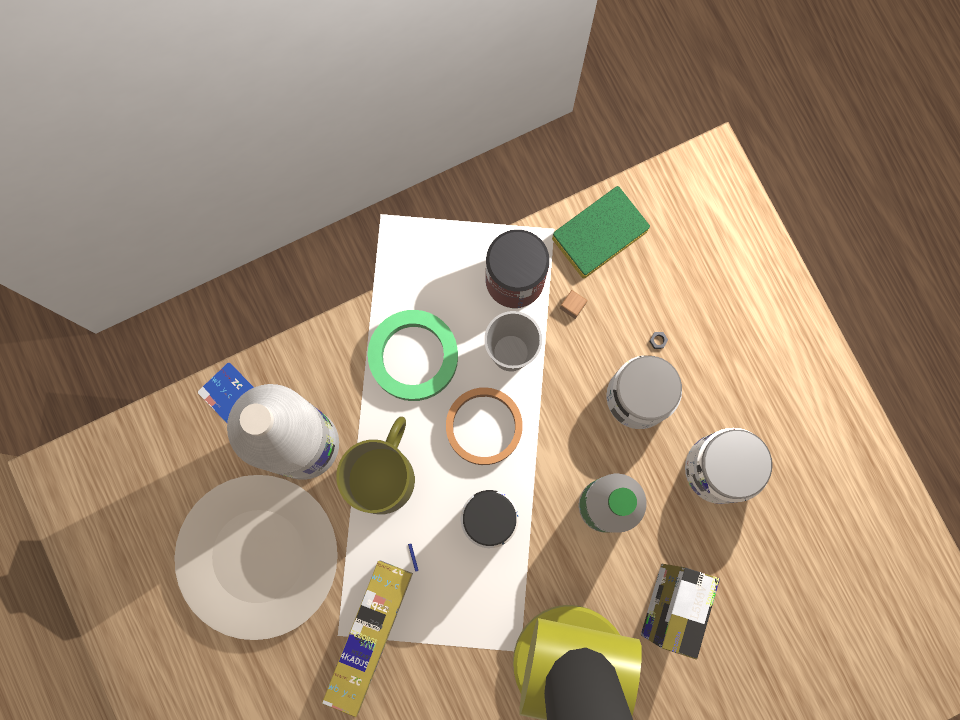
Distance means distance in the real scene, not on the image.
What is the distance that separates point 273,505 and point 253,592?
106mm

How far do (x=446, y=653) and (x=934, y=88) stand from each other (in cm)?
157.9

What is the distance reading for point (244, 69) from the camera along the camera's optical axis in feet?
4.865

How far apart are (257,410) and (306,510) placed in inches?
12.26

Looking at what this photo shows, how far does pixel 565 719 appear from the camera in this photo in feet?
3.257

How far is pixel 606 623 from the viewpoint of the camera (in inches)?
53.36

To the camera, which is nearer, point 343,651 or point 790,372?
point 343,651

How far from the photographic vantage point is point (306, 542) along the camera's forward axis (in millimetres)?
1398

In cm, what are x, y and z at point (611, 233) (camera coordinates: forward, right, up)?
(143.3, 16.3, 15.6)

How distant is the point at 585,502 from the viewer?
1321 mm

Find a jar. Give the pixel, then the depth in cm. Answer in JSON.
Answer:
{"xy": [728, 466], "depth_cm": 131.4}

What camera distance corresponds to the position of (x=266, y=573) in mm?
1394

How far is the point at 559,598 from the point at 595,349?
307 mm

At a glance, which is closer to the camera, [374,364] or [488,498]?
[488,498]

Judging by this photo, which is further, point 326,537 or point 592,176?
point 592,176

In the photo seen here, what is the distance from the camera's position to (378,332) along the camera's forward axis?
1417 mm

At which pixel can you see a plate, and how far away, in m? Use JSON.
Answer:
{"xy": [256, 557], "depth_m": 1.397}

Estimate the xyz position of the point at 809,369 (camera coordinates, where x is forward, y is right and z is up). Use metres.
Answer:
(1.436, 0.408, -0.012)

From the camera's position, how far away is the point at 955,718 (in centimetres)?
211.4
